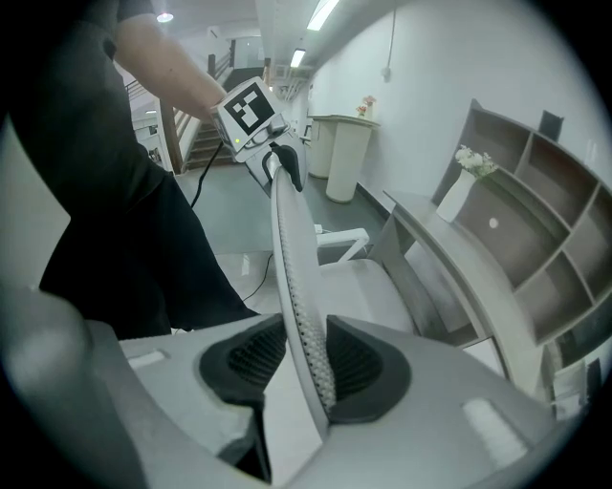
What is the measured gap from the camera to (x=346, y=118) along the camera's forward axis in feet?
2.830

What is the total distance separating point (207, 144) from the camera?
6.581 ft

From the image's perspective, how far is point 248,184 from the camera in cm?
152.3

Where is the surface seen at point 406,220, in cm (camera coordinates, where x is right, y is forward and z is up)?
(43.5, 55.3, 10.7)

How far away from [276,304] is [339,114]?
2653 mm

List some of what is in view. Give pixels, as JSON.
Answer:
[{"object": "desk", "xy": [449, 257]}, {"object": "backrest", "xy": [293, 267]}]

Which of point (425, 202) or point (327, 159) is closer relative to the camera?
point (425, 202)

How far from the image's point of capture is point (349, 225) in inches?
44.04

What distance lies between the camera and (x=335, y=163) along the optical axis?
121.2 centimetres

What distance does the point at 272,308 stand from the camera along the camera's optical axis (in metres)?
0.872

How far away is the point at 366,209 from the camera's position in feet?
4.369

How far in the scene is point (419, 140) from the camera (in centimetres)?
75.5

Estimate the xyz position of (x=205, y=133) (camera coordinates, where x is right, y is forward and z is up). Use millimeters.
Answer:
(-1963, 1994, 2140)

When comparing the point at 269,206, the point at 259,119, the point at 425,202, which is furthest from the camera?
the point at 269,206

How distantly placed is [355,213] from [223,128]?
125.1 cm

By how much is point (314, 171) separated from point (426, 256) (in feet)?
5.329

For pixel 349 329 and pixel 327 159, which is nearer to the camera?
pixel 349 329

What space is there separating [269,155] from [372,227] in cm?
109.9
